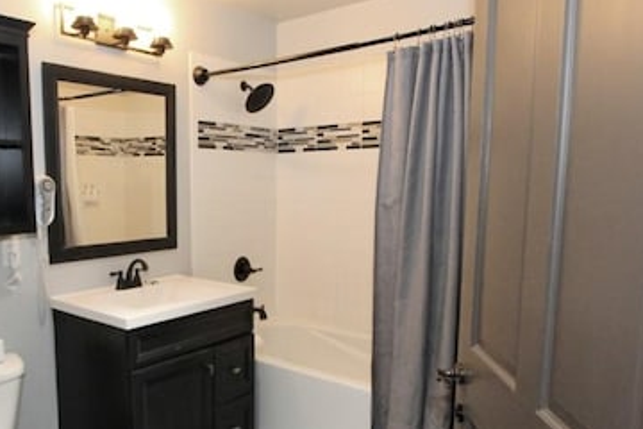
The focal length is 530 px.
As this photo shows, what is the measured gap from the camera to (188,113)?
2.84m

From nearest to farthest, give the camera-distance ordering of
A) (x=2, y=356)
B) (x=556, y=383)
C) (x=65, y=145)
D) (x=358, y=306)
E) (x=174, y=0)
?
(x=556, y=383) → (x=2, y=356) → (x=65, y=145) → (x=174, y=0) → (x=358, y=306)

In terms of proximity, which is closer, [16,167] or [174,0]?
[16,167]

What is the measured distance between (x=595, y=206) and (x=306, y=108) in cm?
265

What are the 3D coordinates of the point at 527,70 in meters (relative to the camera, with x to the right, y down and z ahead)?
(0.38, -0.27, 1.11)

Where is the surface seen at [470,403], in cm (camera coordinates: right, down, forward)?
(35, 46, 138)

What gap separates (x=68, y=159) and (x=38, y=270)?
511 millimetres

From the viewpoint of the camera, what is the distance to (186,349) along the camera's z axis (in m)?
2.19

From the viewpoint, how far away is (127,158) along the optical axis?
8.31 ft

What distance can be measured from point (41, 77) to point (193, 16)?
3.30 ft

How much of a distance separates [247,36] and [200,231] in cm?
122

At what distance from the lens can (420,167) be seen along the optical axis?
2262 mm

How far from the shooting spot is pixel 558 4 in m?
1.00

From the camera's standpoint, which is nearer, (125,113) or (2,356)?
(2,356)

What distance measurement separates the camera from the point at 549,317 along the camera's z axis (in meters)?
0.99

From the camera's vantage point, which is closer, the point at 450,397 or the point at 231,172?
the point at 450,397

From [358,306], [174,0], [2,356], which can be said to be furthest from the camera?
[358,306]

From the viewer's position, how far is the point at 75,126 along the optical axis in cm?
226

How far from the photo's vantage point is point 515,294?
113 centimetres

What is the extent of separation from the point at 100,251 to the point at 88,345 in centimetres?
49

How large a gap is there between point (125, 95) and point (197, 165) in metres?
0.56

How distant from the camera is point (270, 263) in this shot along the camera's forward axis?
11.4ft

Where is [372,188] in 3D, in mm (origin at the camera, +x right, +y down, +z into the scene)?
(268, -146, 3199)
